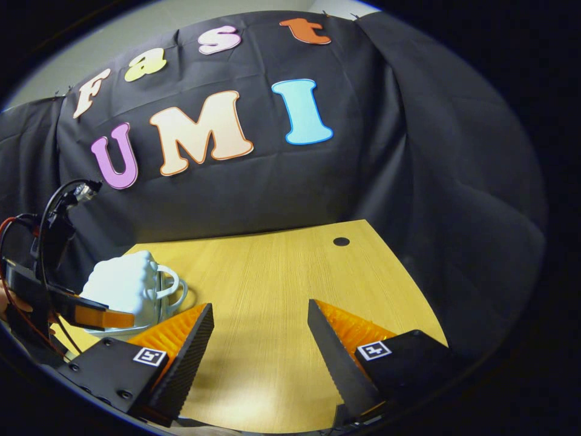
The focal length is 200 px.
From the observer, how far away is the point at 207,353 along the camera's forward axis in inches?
10.73

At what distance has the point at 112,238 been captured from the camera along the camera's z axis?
68.0 centimetres

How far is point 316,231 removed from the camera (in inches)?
28.80

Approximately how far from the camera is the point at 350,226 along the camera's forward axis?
28.84 inches

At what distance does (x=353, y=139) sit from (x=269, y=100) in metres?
0.341

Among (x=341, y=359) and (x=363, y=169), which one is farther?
(x=363, y=169)

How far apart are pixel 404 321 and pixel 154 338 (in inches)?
17.10

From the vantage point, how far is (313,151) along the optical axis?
2.138 feet

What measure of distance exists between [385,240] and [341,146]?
1.691ft

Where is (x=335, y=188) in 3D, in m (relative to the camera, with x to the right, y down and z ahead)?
(0.173, -0.125, 0.715)

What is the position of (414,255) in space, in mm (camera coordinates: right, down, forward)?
(633, 198, 814)

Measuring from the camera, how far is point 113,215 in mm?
632

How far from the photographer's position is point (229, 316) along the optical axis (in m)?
0.381

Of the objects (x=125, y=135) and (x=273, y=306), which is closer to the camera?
(x=273, y=306)

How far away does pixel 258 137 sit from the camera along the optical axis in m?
0.616

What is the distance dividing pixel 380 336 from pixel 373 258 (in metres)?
0.486

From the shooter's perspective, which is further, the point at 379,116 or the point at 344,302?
the point at 379,116
